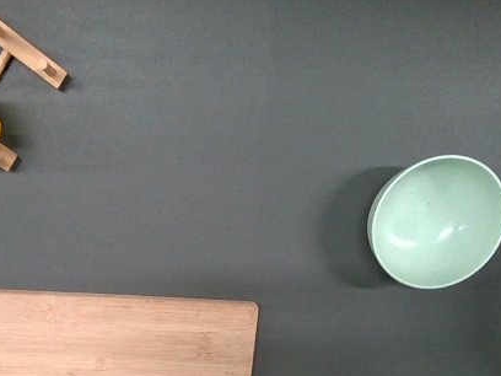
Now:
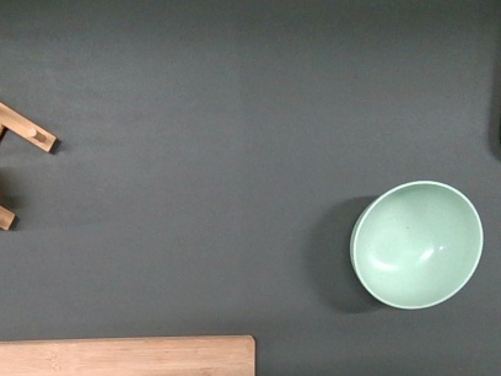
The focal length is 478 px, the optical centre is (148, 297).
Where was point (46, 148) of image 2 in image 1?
[55, 83]
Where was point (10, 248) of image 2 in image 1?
[10, 191]
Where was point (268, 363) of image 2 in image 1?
[269, 331]
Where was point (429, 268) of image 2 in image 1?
[445, 248]
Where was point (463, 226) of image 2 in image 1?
[487, 207]
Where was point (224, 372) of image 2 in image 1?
[223, 338]
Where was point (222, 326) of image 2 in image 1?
[226, 290]
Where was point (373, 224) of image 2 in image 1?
[394, 197]
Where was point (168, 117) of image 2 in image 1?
[191, 61]
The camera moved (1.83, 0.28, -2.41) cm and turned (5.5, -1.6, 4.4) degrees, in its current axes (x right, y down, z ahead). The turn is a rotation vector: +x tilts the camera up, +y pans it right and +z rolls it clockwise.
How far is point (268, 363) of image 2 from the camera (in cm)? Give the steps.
In image 1: (269, 331)
Lens distortion: small
Without the rotation = (269, 331) rotated by (-5.5, 1.6, -4.4) degrees = (289, 368)
Disparity in x = 289 - 268 = 21 px
Pixels from centre = 289 - 148 = 141 px
Depth = (focal length · move right - pixels from centre · move ahead) / disparity = (478 · 1.83 - 141 · (-2.41)) / 21 = (874.74 - (-339.81)) / 21 = 1214.55 / 21 = 57.8 cm
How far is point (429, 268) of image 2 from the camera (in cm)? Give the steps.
In image 1: (445, 248)
Lens distortion: small
Without the rotation = (445, 248) rotated by (-5.5, 1.6, -4.4) degrees = (459, 270)
Disparity in x = 459 - 429 = 30 px
Pixels from centre = 459 - 148 = 311 px
Depth = (focal length · move right - pixels from centre · move ahead) / disparity = (478 · 1.83 - 311 · (-2.41)) / 30 = (874.74 - (-749.51)) / 30 = 1624.25 / 30 = 54.1 cm
